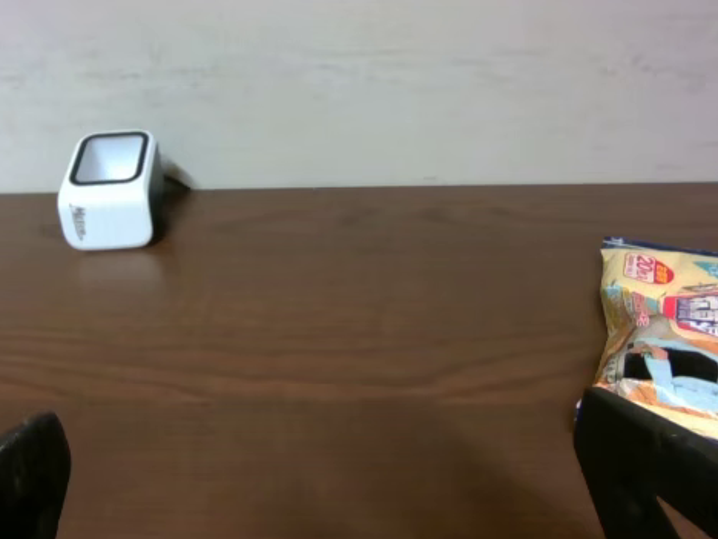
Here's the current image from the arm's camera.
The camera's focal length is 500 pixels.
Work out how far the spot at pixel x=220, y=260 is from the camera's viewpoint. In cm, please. 46.4 cm.
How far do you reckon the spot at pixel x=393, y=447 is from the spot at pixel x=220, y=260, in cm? 25.5 cm.
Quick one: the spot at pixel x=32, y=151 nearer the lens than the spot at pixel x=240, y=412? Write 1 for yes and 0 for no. 0
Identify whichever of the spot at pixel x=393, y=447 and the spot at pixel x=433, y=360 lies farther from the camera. The spot at pixel x=433, y=360.
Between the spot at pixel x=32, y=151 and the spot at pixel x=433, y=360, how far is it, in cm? 53.3 cm.
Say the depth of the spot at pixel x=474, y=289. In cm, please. 43.4 cm.
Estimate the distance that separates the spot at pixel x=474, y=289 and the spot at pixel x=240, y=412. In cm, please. 22.4 cm.
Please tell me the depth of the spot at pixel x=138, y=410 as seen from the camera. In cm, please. 30.7 cm.
